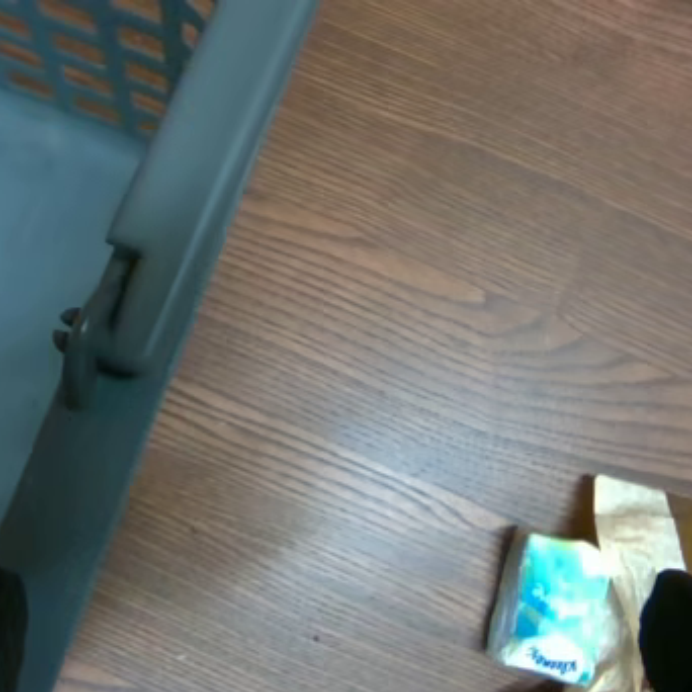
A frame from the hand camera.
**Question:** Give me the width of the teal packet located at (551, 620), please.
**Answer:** roughly 61 millimeters

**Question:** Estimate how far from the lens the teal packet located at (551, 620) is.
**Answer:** 349 millimeters, roughly.

